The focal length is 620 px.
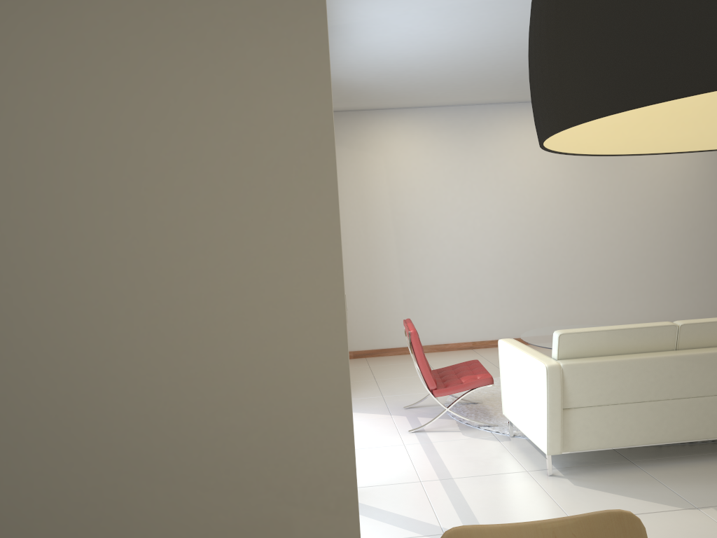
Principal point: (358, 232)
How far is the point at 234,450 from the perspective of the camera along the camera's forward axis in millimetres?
2113

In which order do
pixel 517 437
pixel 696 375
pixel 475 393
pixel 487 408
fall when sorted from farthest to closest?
1. pixel 475 393
2. pixel 487 408
3. pixel 517 437
4. pixel 696 375

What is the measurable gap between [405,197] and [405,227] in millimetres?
382

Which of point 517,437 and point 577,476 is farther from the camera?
point 517,437

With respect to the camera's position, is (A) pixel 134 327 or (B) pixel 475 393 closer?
(A) pixel 134 327

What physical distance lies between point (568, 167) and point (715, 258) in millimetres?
2372

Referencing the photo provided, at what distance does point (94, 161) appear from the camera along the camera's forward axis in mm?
2082

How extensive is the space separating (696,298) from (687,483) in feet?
17.6

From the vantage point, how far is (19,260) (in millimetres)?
2063

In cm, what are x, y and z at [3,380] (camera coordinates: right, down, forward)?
(-118, 49, 206)

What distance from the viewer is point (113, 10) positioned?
2089 mm

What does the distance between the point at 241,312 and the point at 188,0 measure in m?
1.08

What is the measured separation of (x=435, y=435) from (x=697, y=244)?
18.0 ft

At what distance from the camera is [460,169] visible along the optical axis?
810cm

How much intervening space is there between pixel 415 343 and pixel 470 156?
383 cm

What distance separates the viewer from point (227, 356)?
6.93ft

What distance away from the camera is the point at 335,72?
6.07m

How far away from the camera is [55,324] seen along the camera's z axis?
2070 millimetres

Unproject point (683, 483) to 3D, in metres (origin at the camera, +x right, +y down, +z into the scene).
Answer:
(1.94, 1.50, 3.69)

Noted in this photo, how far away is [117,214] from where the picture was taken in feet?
6.85

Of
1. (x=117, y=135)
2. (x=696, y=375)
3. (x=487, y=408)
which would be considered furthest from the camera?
(x=487, y=408)

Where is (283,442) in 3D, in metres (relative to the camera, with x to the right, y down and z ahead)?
(-0.26, 0.72, 2.12)
